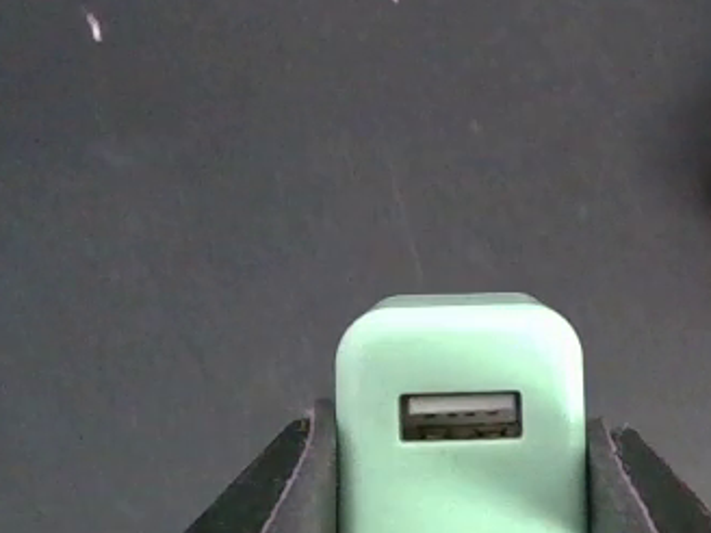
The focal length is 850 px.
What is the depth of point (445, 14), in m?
0.260
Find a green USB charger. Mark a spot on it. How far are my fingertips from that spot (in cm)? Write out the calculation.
Where the fingertips would meet: pixel (464, 471), depth ≈ 9.6 cm
Green USB charger: pixel (460, 388), depth ≈ 8.3 cm
Ahead = object depth - fingertip depth = 8.3 - 9.6 = -1.3 cm
Right of the fingertips ≈ 0.0 cm
Down from the fingertips ≈ -1.2 cm
Total distance = √(ahead² + right² + down²) = √((-1.3)² + 0.0² + (-1.2)²) = 1.8 cm
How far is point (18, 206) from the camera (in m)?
0.222
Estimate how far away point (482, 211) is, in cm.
24.9
